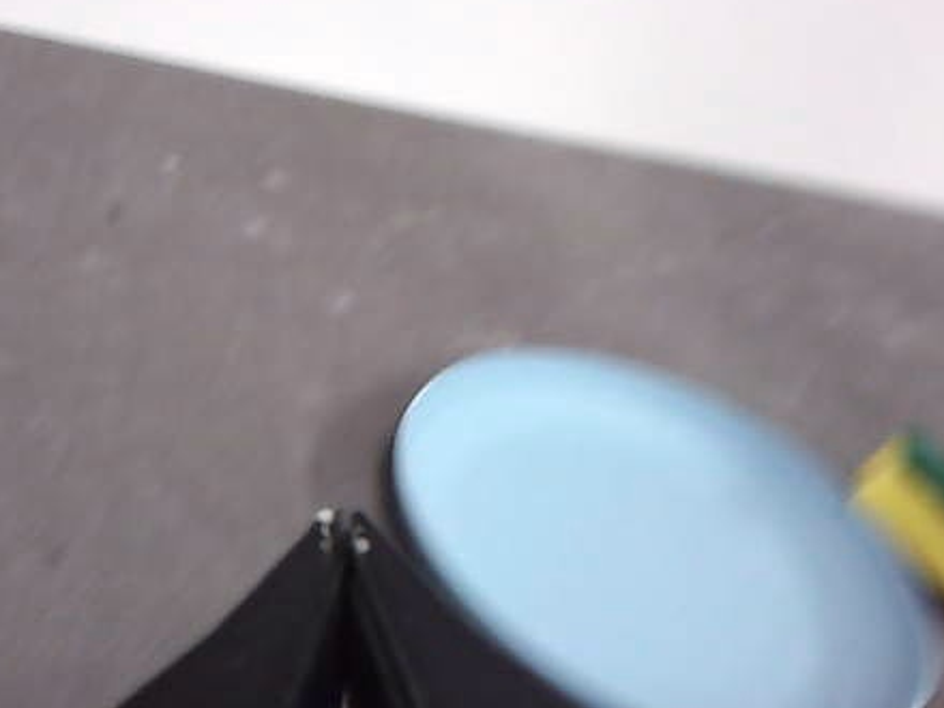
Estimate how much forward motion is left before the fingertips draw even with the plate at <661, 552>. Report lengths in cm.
About 21.4 cm
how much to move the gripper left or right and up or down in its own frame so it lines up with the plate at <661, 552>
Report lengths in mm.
Right by 124 mm / down by 136 mm
